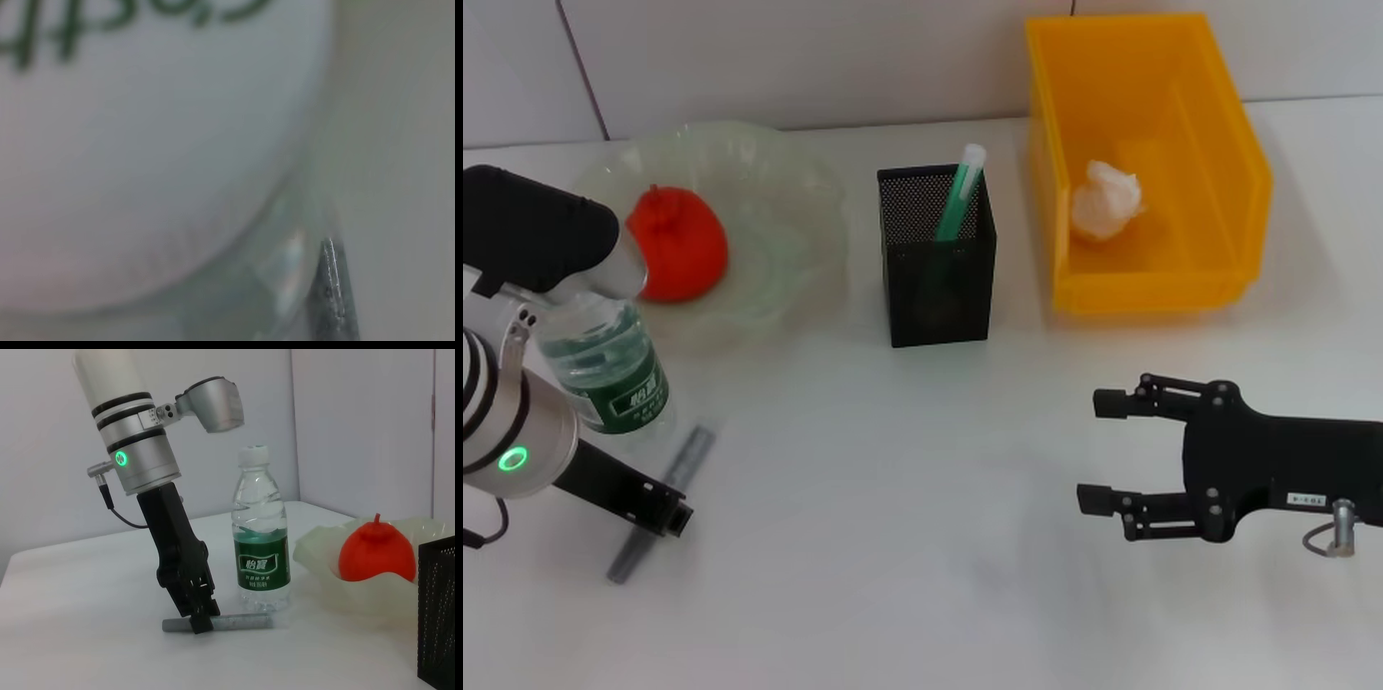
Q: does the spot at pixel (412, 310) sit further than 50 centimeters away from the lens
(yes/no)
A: no
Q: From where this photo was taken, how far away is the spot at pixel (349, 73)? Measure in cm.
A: Somewhere near 22.7 centimeters.
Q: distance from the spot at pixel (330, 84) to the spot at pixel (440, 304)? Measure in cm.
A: approx 9.0 centimeters
